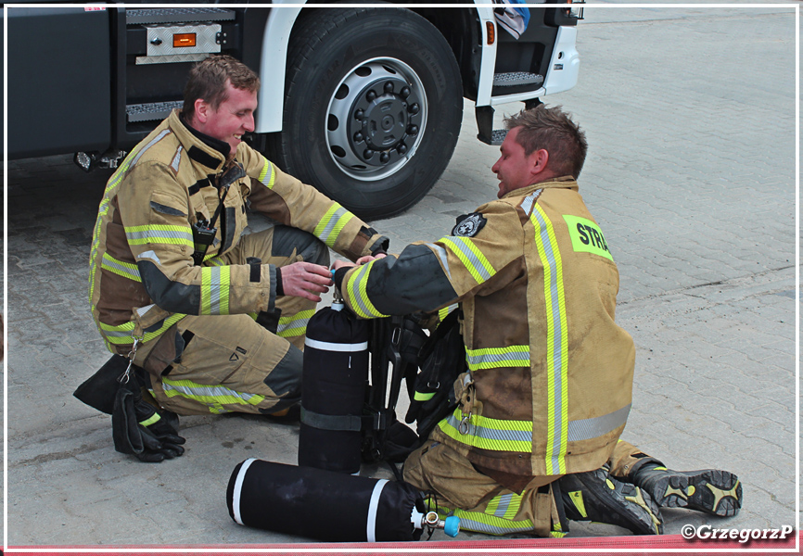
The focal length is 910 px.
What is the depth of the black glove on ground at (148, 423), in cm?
333.4
